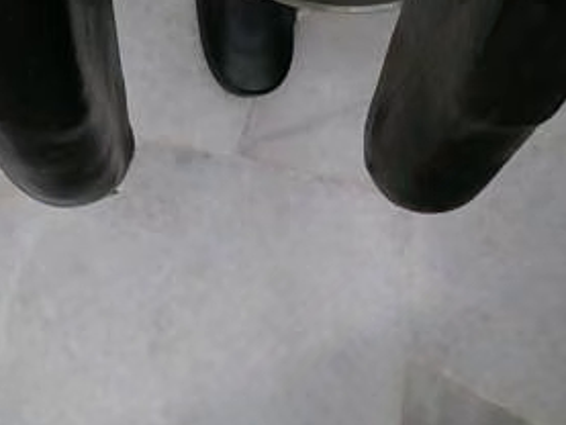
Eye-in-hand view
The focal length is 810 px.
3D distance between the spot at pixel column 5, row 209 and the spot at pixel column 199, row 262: 154 mm
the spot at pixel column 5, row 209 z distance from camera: 609 mm
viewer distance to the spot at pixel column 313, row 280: 648 mm
